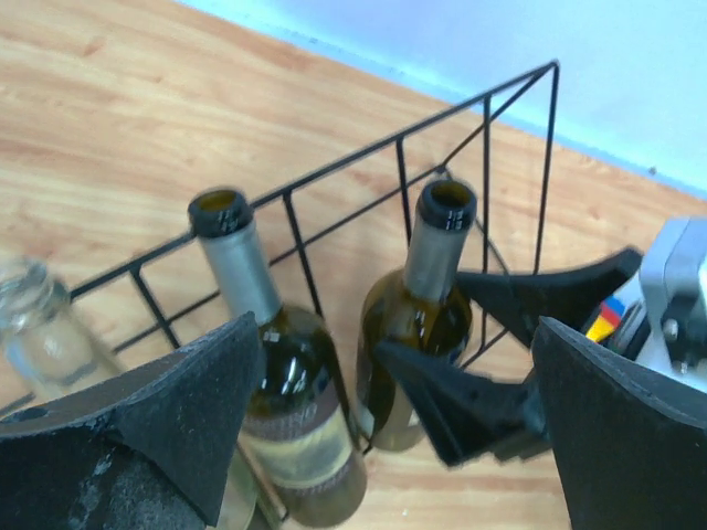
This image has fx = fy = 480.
**Is the separation between the uncorked wine bottle near <302, 446> and the tool tip below 40 centimetres?**
yes

